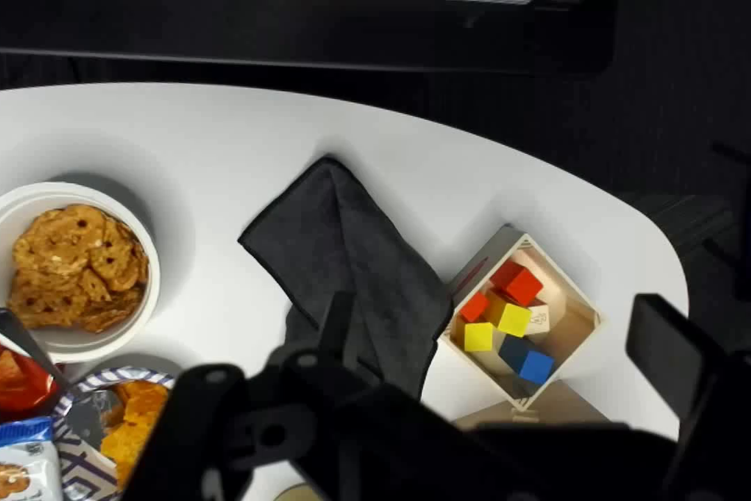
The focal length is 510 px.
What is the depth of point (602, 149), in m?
1.334
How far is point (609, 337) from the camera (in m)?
0.593
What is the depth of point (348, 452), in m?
0.096
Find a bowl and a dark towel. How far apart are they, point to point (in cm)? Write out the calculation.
Bowl: at (73, 345), depth: about 45.0 cm
Dark towel: at (323, 239), depth: about 50.8 cm
Gap across the image: about 23.3 cm
Depth gap = 50.8 - 45.0 = 5.8 cm
Distance = sqrt(gap across the image^2 + depth gap^2) = sqrt(23.3^2 + 5.8^2) = 24.0 cm
